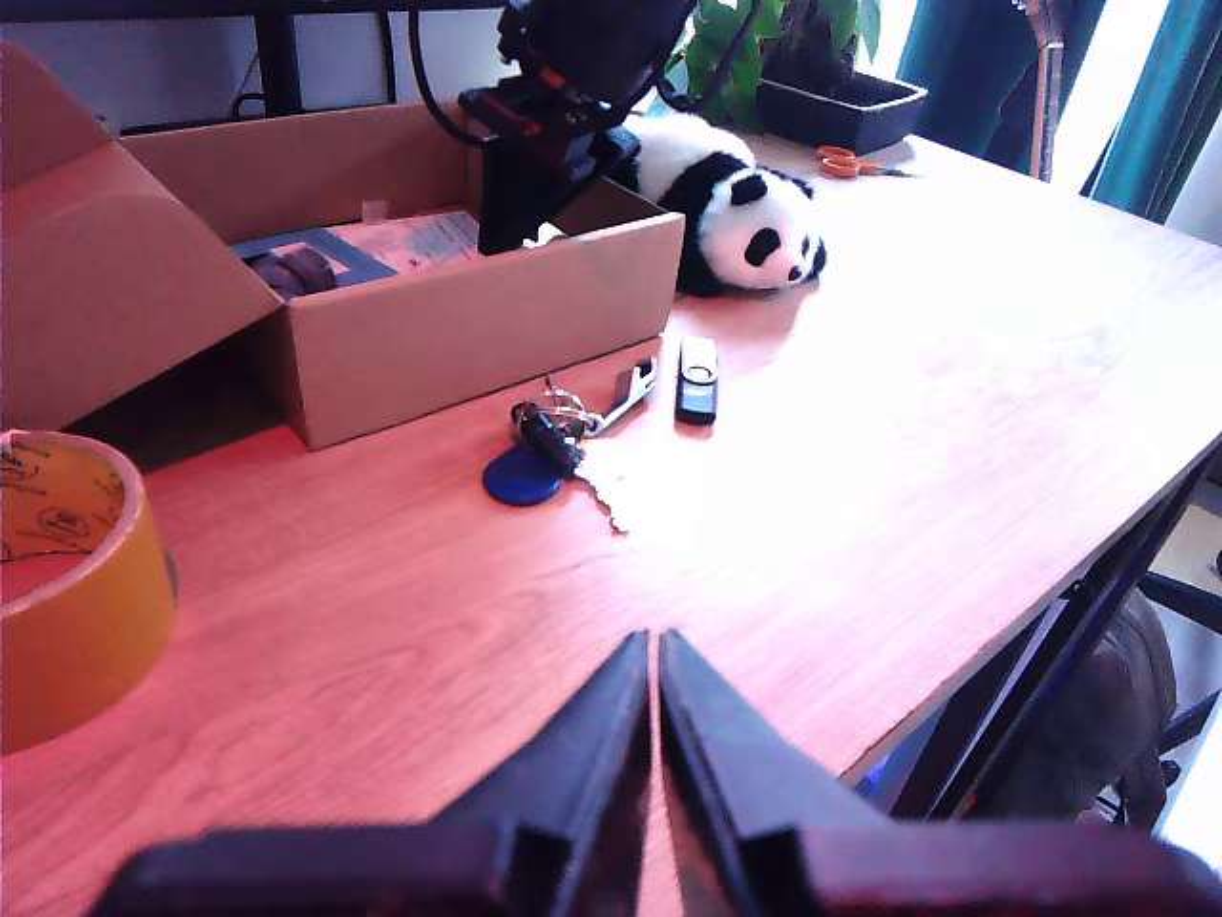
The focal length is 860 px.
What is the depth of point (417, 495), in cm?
34.7
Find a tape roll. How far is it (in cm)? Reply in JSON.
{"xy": [67, 575], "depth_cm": 22.9}
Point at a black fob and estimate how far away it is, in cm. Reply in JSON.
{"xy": [697, 379], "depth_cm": 42.7}
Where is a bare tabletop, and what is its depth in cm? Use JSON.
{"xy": [917, 440], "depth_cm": 42.0}
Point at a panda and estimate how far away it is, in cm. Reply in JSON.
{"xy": [736, 213], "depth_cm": 49.8}
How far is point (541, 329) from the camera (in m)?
0.406
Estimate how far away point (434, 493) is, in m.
0.348
